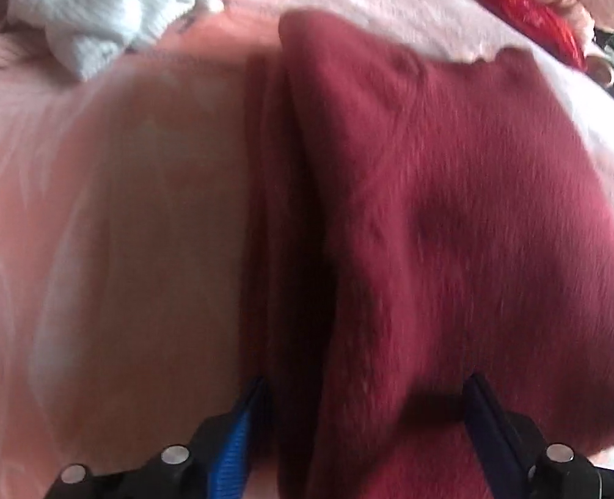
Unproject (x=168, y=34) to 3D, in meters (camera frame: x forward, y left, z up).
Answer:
(0.254, 0.118, 0.175)

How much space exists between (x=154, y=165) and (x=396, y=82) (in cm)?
13.8

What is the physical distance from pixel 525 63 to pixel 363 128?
0.215 m

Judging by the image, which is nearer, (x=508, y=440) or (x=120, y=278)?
(x=508, y=440)

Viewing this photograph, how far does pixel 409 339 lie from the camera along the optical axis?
12.1 centimetres

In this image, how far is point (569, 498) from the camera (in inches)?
1.86

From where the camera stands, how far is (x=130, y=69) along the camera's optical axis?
0.748 feet

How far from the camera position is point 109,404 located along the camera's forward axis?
13.2 centimetres

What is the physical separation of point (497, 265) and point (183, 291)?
0.139 metres

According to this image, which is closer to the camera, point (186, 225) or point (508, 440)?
point (508, 440)

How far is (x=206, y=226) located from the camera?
0.183 m

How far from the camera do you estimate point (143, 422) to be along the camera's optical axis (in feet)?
0.435

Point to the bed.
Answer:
(0, 233)

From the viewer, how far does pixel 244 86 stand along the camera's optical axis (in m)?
0.239

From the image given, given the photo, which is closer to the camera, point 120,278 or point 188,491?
point 188,491

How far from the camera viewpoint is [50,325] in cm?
14.0

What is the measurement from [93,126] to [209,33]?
0.128m

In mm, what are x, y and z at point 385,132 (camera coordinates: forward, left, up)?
(157, -33, 52)
